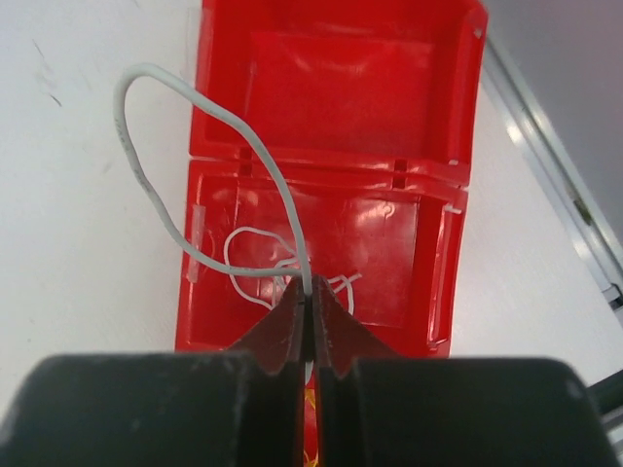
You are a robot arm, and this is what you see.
how far away is the surface at 113,69 from the camera in this shot
A rough figure will do. About 299 millimetres.
is the surface at 454,188 nearer to camera compared to the surface at 290,66 yes
how far away is the surface at 494,166 from the camera in this shot
A rough figure will do. Roughly 289 millimetres.
Guess how far the surface at 458,29 is from the lens. A rough figure will do. About 249 millimetres from the camera.
Distance, the surface at 454,188 to the surface at 576,18? A rough figure will do. It's about 147 millimetres.
Give me the range from the camera to the surface at 417,209. A rough figure will do. Roughly 288 millimetres.
Camera-to-surface at 576,18 range? A rough figure will do. Somewhere near 253 millimetres.
